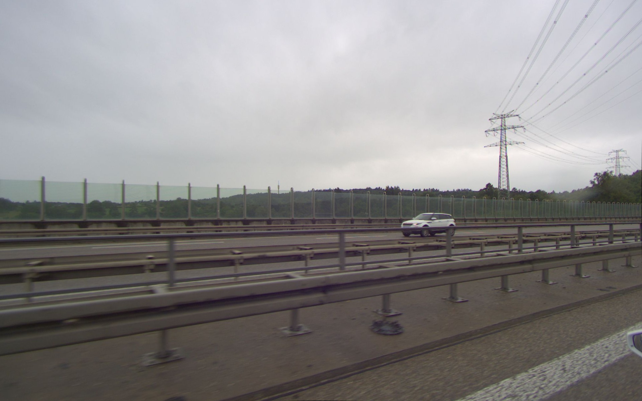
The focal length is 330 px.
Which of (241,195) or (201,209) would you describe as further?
(241,195)

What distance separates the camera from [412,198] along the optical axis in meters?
34.3

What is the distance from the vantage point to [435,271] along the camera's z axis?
4.32m

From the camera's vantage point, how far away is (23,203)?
18.8 meters

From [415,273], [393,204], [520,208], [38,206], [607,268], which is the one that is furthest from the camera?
[520,208]

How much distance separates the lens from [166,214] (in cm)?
2252

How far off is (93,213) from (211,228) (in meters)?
6.99

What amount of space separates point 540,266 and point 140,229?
69.9 feet

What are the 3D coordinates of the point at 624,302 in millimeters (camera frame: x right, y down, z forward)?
(4902, 1558, 5362)

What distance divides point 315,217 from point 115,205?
47.8 feet

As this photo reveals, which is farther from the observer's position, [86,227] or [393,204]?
[393,204]

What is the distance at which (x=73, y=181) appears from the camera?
1999 centimetres

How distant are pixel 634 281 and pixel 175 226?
2185cm

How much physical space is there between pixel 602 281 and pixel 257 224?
2068 cm

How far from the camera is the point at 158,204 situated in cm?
2236

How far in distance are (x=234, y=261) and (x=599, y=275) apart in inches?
299

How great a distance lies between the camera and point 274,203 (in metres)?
26.6

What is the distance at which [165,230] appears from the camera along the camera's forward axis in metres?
22.3

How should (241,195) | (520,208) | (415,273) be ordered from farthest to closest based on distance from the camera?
(520,208), (241,195), (415,273)

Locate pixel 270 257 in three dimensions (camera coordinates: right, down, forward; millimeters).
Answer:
(-949, 930, 5854)

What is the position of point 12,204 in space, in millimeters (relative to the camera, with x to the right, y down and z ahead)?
(-17517, 66, 18572)

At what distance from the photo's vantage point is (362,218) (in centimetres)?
3078

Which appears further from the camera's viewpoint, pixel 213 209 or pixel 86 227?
pixel 213 209
